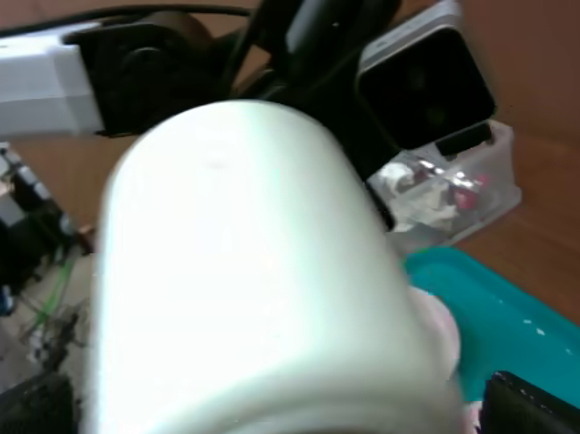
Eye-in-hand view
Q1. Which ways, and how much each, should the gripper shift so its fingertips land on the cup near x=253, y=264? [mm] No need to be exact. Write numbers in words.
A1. Three millimetres left / thirty-eight millimetres up / eleven millimetres back

